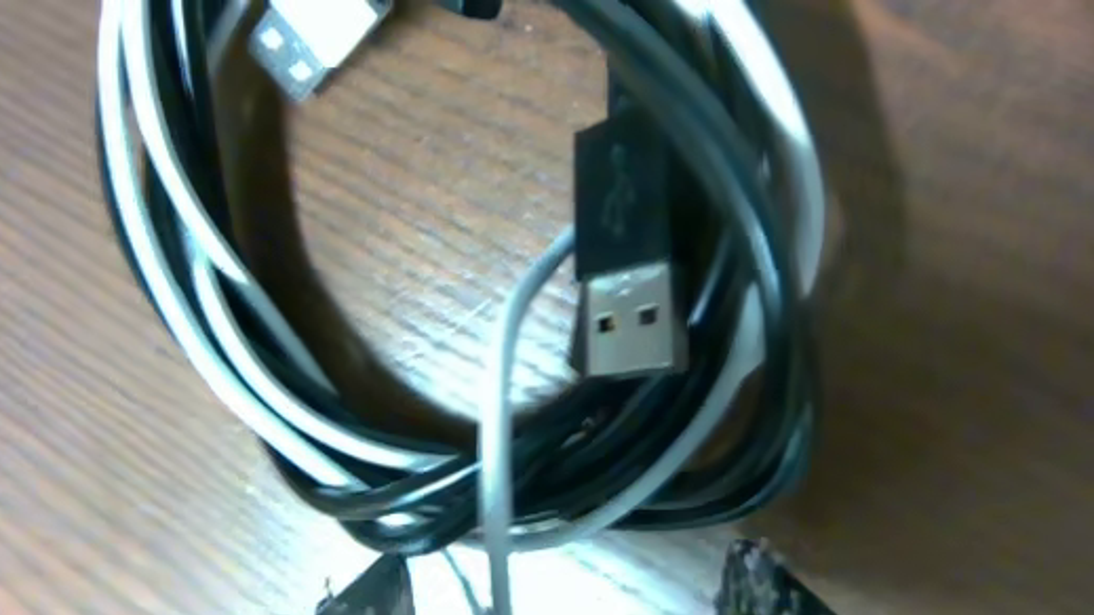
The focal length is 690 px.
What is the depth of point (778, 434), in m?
0.091
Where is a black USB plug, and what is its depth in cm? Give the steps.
Pixel: (631, 344)
Edge pixels: (625, 108), (633, 375)
Size in pixels = √((633 - 625)² + (375 - 108)²) = 267 px
Physical size ≈ 3.6 cm
Depth = focal length × physical size / size in pixels = 690 × 3.6 / 267 = 9.3 cm
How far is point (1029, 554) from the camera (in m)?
0.095
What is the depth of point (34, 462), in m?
0.150
